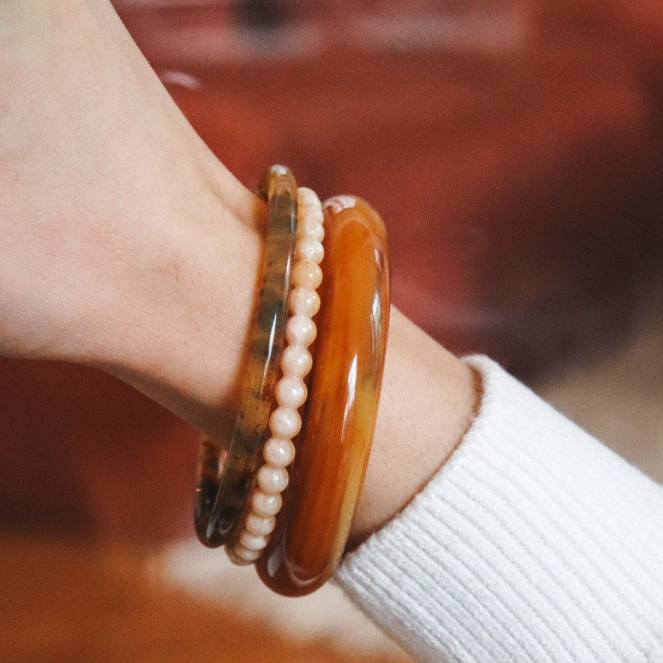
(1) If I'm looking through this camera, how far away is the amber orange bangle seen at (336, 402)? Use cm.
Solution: Depth: 19.8 centimetres.
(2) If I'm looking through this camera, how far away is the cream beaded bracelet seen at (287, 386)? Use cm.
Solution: Depth: 20.0 centimetres.
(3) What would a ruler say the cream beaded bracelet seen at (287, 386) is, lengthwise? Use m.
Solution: Approximately 0.072 metres.
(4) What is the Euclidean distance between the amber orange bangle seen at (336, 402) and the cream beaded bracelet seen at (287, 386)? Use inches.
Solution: The distance is about 0.4 inches.
